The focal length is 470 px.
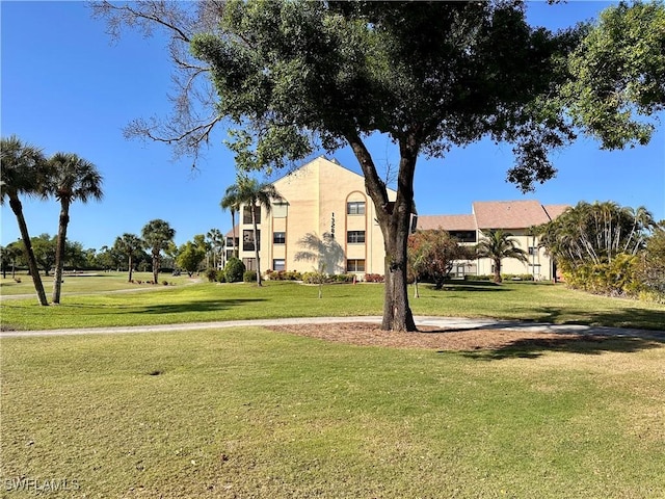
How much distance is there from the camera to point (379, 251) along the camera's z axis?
4956cm

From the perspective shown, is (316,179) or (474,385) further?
(316,179)

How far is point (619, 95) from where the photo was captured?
307 inches

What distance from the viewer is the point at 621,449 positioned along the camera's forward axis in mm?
5043

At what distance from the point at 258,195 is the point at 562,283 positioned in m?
36.2

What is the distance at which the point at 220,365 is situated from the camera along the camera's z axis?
9203 mm

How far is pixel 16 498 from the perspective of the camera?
152 inches

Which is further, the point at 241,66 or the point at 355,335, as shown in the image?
the point at 355,335

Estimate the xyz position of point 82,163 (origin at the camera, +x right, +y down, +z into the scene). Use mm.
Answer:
(-15394, -5281, 28734)

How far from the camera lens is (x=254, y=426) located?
220 inches

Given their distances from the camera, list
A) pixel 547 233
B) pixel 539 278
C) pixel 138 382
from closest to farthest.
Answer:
pixel 138 382 < pixel 547 233 < pixel 539 278

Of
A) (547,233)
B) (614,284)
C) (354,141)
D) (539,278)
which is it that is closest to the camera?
(354,141)

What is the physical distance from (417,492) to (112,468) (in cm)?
284

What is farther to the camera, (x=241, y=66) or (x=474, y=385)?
(x=241, y=66)

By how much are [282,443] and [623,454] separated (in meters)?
3.62

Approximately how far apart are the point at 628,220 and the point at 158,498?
47306mm

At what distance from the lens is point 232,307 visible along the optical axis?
24219mm

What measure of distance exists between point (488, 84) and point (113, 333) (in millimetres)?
12663

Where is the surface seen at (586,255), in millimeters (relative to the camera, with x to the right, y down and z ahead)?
(23846, 536, 43781)

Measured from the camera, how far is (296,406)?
640cm

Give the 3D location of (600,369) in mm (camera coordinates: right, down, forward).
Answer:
(5252, 2356, 9156)

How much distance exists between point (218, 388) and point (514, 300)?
973 inches

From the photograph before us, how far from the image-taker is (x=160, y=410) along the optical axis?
20.4ft
